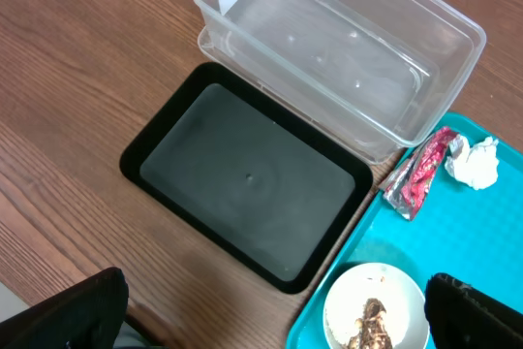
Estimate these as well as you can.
Which way do you shift the gripper sideways to narrow the gap between it and the red wrapper @ (407, 183)?
=> right
gripper needs to line up with the bowl @ (372, 280). which way should it move sideways, left or right?
=> right
Picture-wise, does getting the bowl @ (372, 280) to the red wrapper @ (407, 183) require moving it down or up?
=> up
